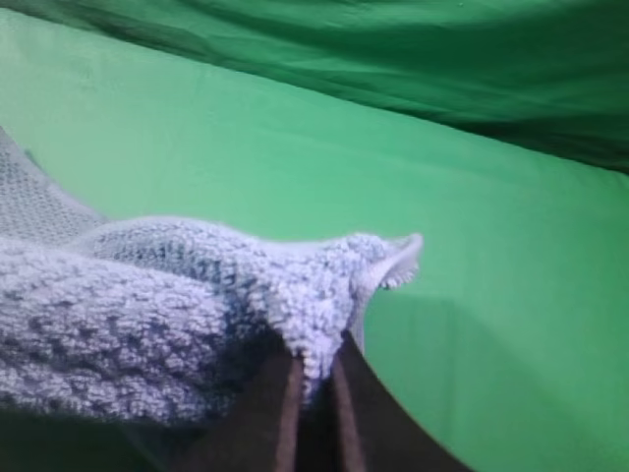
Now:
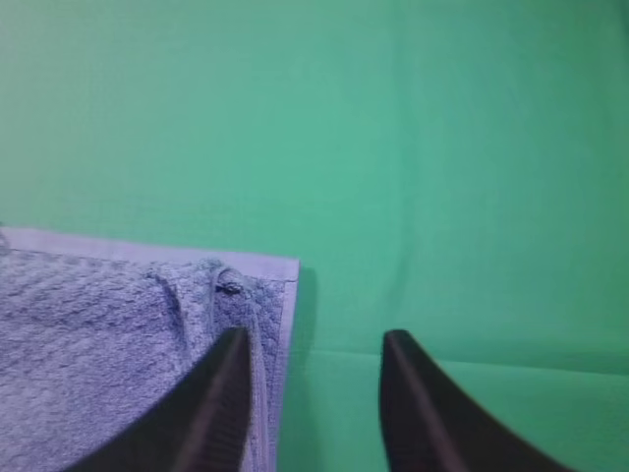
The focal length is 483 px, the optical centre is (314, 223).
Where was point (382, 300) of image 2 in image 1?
out of view
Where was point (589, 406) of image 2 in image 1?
out of view
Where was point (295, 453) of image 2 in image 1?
out of view
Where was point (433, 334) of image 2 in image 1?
out of view
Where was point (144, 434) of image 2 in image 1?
on the gripper
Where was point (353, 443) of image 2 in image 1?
out of view
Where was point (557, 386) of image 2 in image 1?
out of view
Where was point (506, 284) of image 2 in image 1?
out of view
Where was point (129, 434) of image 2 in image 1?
on the gripper
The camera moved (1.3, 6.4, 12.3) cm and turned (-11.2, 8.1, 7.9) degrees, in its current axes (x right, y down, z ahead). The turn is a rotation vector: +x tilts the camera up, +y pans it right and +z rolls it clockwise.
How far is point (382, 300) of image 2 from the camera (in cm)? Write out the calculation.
Same point in image 1: out of view, so can't triangulate
Depth ≈ 29.4 cm
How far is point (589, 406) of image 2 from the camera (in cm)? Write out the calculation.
Same point in image 1: out of view, so can't triangulate
Depth ≈ 30.4 cm
